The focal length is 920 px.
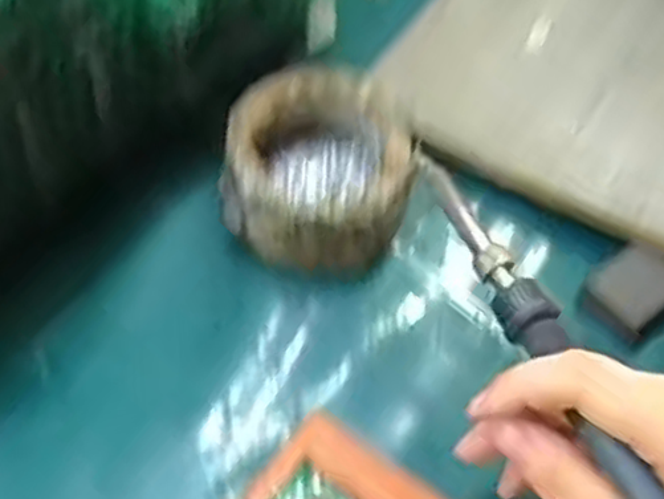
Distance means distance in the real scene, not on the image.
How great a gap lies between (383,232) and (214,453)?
0.12m

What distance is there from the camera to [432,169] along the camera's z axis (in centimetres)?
33.6

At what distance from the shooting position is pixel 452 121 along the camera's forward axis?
1.479ft

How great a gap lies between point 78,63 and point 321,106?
0.11 m

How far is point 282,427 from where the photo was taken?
37.4 cm

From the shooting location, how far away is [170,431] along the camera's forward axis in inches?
14.68

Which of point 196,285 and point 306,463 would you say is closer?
point 306,463

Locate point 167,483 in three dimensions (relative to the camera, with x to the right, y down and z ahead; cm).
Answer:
(-6.5, 9.2, 36.0)

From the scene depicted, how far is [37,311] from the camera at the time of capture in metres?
0.40

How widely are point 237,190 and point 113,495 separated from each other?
0.450 feet

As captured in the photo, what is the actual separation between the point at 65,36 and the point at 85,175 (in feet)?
0.24

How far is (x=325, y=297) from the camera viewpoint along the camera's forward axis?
0.41m

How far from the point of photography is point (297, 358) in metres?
0.39

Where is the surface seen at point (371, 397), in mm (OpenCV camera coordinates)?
(17, 62, 386)

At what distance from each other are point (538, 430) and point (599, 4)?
0.28m

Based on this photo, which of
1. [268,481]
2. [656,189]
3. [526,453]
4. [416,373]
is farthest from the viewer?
[656,189]

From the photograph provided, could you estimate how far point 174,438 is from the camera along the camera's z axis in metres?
0.37

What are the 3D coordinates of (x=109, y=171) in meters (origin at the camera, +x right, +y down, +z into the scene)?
(-0.105, -0.036, 0.430)

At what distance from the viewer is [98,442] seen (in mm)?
369

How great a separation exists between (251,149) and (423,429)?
0.14 metres

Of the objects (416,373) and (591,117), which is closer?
(416,373)

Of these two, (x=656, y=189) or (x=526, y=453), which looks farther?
(x=656, y=189)

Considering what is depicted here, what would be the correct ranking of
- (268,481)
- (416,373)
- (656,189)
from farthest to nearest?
(656,189)
(416,373)
(268,481)
